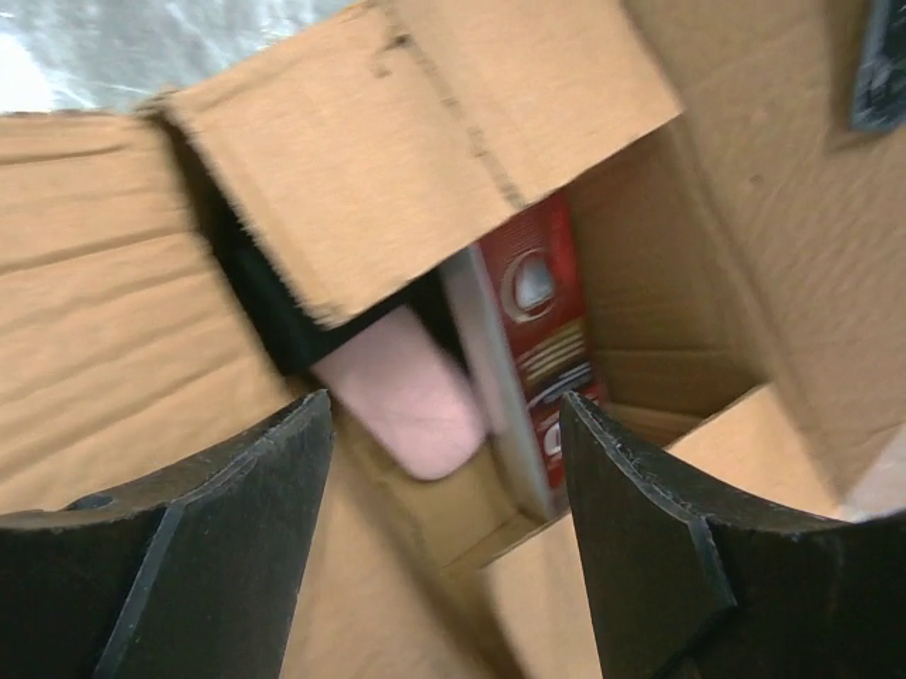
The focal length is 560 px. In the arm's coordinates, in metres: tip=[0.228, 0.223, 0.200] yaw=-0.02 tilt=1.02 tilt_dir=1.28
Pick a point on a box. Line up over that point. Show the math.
Box: at (514, 286)
Where the gripper would land: (357, 396)
Gap right in the image ~ 0.075 m
Gap up in the image ~ 0.055 m
Image right, in the arm's axes = (cos(yaw), sin(yaw)) = (cos(-0.02), sin(-0.02)) = (1.000, -0.020)
Image up, in the arm's axes = (-sin(yaw), cos(yaw)) = (0.020, 1.000)
Move = gap right * image right + gap up * image up = 0.075 * (1.000, -0.020) + 0.055 * (0.020, 1.000) = (0.076, 0.053) m
Target = tip + move = (0.228, 0.223) + (0.076, 0.053) = (0.304, 0.276) m
Distance to move = sqrt(0.076**2 + 0.053**2) = 0.093 m
Lined up to begin with (within 0.02 m)? 0.093 >= 0.02, so no
